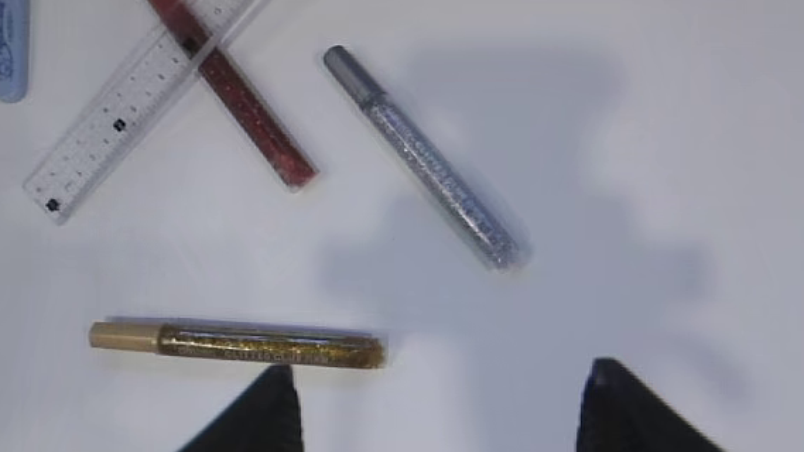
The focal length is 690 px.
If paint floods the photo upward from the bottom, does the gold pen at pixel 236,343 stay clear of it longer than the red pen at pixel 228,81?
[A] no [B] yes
A
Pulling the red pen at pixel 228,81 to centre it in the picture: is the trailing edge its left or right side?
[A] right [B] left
B
